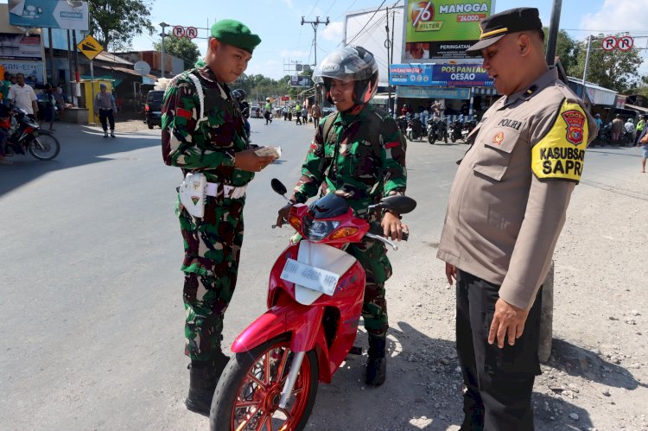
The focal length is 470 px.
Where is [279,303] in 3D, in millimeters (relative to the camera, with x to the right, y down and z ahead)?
(-204, 404, 2152)

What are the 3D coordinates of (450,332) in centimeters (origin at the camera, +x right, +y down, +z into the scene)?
(91, 84, 337)

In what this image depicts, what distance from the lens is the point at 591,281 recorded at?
4.42m

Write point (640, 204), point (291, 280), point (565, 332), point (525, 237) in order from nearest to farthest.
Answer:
point (525, 237) < point (291, 280) < point (565, 332) < point (640, 204)

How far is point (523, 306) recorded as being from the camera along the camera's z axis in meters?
1.61

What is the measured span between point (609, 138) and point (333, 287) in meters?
29.9

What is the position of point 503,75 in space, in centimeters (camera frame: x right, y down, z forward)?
(69, -54, 180)

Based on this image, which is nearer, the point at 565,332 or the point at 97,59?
the point at 565,332

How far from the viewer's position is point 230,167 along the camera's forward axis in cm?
231

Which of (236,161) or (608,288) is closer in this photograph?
(236,161)

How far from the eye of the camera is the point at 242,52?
225cm

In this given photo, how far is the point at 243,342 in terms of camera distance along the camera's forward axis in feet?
6.23

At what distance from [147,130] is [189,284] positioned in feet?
60.6

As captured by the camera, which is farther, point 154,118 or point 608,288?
point 154,118

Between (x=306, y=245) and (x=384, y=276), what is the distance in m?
0.70

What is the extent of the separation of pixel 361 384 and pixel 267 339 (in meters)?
1.03

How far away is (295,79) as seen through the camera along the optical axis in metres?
66.4

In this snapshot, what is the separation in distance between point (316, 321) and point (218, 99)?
3.73 ft

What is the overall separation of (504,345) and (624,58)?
49588 mm

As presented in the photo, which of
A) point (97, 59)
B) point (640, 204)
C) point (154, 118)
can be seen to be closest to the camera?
point (640, 204)

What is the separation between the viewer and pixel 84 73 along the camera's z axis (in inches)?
1113

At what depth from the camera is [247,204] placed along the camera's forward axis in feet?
22.3

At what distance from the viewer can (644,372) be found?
9.55 feet
